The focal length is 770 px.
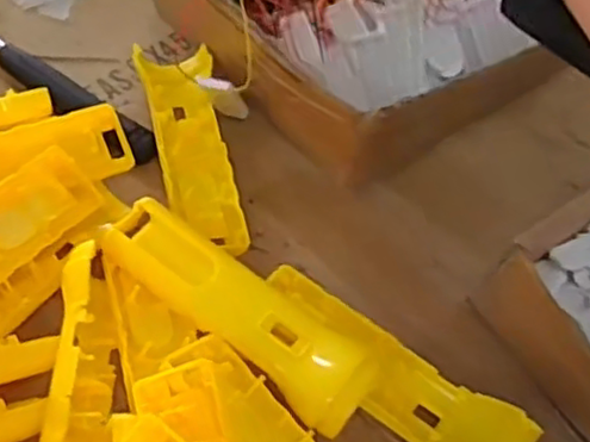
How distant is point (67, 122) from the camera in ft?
1.479

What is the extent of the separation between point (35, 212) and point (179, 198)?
0.087 metres

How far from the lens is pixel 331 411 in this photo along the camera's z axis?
388 millimetres

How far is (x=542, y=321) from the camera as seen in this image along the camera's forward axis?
1.309 ft

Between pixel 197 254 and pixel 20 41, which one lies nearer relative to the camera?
pixel 197 254

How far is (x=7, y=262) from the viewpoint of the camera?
15.90 inches

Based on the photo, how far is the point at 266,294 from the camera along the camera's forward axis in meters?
0.411

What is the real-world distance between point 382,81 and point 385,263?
11.3cm

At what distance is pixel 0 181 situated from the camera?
0.411 metres

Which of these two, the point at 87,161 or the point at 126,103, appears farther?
the point at 126,103

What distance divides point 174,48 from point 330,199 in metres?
0.172

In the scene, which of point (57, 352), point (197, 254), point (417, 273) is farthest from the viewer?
point (417, 273)

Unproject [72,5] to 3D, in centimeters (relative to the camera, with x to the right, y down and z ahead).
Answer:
(-16.6, -16.0, 57.2)

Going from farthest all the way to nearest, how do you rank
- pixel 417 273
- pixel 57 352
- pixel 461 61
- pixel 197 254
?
pixel 461 61, pixel 417 273, pixel 197 254, pixel 57 352

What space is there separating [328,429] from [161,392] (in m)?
0.087

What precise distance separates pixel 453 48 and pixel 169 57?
0.649 ft

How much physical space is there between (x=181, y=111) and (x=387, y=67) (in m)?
0.137

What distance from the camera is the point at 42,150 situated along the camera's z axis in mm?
432

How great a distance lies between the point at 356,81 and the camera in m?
0.480

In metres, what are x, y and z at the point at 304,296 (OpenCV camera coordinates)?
(0.005, 0.042, 0.428)

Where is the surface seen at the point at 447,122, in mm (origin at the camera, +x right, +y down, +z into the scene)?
(90, -59, 469)

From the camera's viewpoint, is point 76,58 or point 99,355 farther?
point 76,58

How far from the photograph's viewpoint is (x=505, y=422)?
40.0 cm
